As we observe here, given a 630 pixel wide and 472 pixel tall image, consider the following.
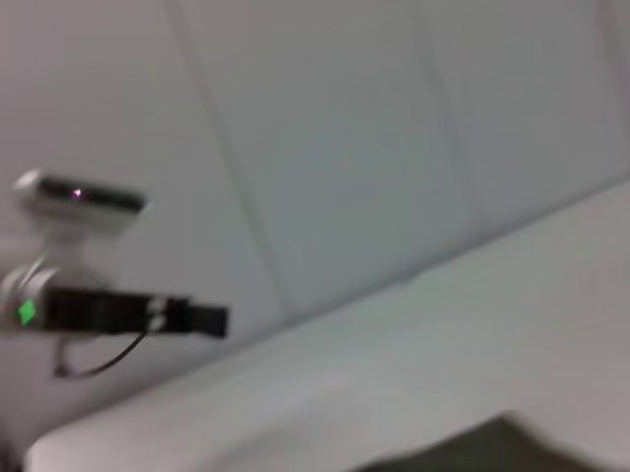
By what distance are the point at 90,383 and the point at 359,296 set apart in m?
0.418

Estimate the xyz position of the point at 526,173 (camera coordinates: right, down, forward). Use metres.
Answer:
(0.365, -0.115, 1.073)

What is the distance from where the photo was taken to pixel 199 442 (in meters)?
0.643

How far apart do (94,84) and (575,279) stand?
2.252ft

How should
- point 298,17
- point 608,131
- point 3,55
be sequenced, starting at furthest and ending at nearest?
1. point 608,131
2. point 298,17
3. point 3,55

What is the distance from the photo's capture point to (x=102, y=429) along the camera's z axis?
0.771 m

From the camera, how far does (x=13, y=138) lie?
30.45 inches

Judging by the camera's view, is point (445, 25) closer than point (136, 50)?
No

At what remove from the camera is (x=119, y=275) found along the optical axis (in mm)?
832

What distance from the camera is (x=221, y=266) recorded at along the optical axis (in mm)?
884

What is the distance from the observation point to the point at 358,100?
0.949m

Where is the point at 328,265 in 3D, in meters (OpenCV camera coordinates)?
(0.010, 0.045, 0.942)

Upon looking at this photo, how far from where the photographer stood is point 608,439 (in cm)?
44.2

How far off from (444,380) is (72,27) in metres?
0.643

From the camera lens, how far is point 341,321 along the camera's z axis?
0.907 meters

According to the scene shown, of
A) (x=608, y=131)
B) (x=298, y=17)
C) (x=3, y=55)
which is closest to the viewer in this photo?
(x=3, y=55)

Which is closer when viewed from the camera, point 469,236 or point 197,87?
point 197,87

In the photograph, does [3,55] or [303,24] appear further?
[303,24]

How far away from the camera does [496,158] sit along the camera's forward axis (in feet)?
3.436

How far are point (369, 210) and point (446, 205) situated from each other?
0.476ft

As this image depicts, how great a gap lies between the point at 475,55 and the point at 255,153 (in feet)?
1.359

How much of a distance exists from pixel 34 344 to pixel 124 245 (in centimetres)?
17.2

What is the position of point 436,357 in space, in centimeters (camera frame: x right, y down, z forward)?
(12.9, 13.5, 67.2)
